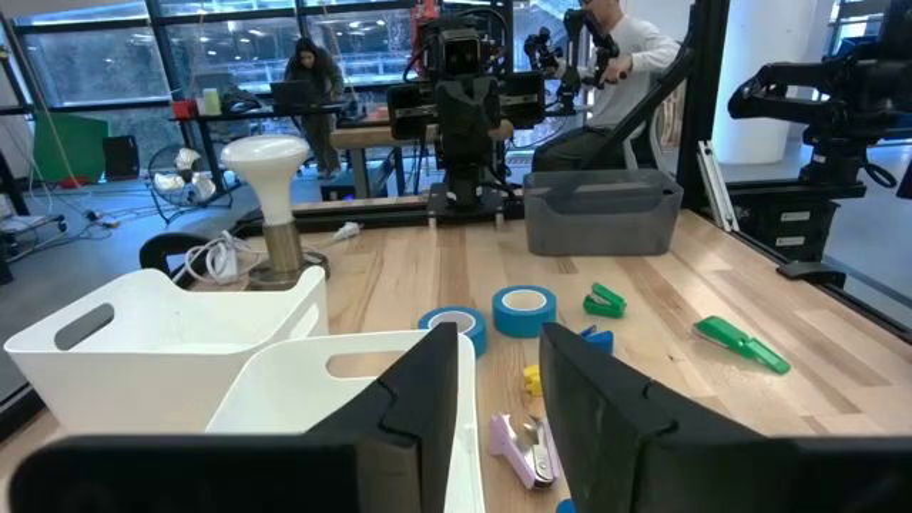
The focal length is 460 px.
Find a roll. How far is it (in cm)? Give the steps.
Position in the image: (523, 307)
Edge pixels: (493, 311), (556, 311)
Apparent size = 556 - 493 = 63 px
Physical size ≈ 5.8 cm
Distance from the camera = focal length * physical size / apparent size = 460 * 5.8 / 63 = 42.3 cm
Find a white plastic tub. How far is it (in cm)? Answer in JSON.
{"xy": [131, 361], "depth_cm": 29.5}
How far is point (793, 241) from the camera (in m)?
0.759
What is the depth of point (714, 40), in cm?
64.9
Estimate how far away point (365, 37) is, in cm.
375.2
